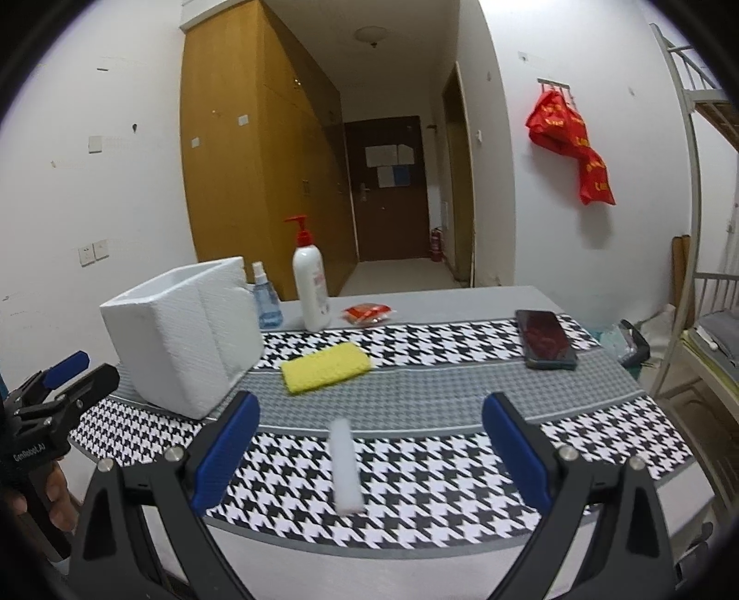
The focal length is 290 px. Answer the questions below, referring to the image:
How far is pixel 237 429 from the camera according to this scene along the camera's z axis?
0.086m

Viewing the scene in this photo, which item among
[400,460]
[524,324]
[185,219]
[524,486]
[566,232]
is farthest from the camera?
[185,219]

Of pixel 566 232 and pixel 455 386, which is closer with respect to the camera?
pixel 455 386

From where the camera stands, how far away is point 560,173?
1.033 meters

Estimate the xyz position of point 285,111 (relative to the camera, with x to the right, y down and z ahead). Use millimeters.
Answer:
(-578, -1376, 1495)

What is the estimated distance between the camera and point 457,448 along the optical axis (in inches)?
9.19

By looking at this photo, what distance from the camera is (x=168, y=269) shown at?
1299 mm

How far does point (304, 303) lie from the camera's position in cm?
46.6

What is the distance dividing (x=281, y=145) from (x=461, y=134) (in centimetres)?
174.7

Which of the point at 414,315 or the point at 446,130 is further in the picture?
the point at 446,130

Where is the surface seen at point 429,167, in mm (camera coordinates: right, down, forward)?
(798, -1980, 3410)

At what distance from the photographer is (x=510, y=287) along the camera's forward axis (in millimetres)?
581

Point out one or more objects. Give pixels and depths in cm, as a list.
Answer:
- white foam strip (345, 466): 22.1 cm
- yellow sponge (326, 367): 35.9 cm
- bench (415, 398): 30.6 cm

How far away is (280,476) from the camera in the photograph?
0.220 m

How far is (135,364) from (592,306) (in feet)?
6.250

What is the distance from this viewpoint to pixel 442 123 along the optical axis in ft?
8.135

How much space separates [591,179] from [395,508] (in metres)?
1.532

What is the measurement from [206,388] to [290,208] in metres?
1.645
